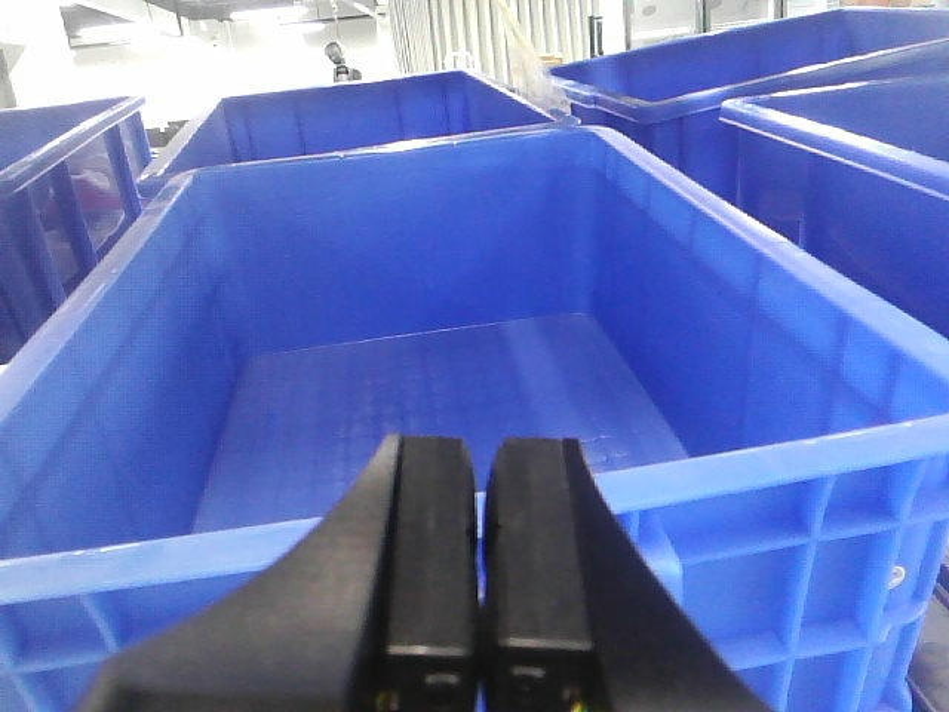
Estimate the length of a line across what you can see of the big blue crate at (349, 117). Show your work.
Physical size ≈ 36.1 cm
Endpoints: (160, 153), (502, 88)
Size in the image = √((502 − 160)² + (153 − 88)²) = 348 px
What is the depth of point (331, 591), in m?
0.077
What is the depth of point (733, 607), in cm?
21.9
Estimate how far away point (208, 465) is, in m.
0.465
